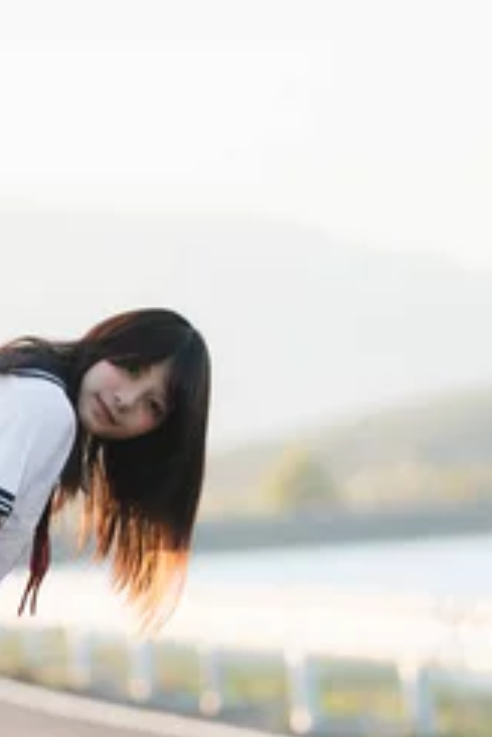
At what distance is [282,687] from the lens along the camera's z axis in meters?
24.9

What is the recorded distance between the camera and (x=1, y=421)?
17.6 feet

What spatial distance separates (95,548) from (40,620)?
62.6ft

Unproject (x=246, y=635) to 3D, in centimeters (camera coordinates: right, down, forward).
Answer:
(0, 203, 1986)

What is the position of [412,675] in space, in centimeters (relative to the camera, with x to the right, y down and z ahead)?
(107, 197, 1677)

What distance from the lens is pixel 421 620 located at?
1701 centimetres

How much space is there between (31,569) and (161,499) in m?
0.34

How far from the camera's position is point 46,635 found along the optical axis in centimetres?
2949

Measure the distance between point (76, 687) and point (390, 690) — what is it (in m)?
4.60

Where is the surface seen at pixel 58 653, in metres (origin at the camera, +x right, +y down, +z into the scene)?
(-2.10, 3.19, 29.21)

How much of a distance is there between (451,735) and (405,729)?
336 mm

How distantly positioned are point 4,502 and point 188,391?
19.0 inches

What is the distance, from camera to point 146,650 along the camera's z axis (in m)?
21.6

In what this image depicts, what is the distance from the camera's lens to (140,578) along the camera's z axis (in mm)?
5801

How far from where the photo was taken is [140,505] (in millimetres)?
5688

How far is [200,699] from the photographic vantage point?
68.2 feet

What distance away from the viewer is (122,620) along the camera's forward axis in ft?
70.1
